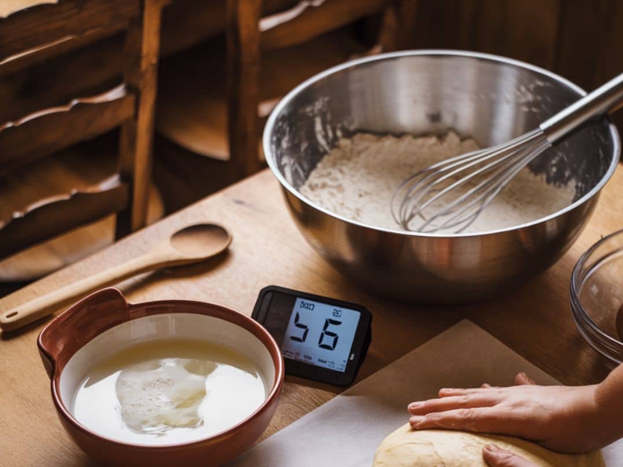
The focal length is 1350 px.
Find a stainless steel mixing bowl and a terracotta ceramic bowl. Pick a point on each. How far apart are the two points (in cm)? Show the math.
Stainless steel mixing bowl: at (438, 108), depth ≈ 118.1 cm
Terracotta ceramic bowl: at (140, 326), depth ≈ 95.2 cm
Offset in the image plane ≈ 29.0 cm
Depth offset = 118.1 − 95.2 = 22.9 cm
Distance = √(offset in the image plane² + depth offset²) = √(29.0² + 22.9²) = 37.0 cm
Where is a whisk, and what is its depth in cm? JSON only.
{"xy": [503, 162], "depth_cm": 108.6}
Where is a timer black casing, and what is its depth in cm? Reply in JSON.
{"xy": [309, 367], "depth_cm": 98.6}
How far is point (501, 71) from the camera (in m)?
1.147
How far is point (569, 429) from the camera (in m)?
0.903
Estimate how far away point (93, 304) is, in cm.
93.2
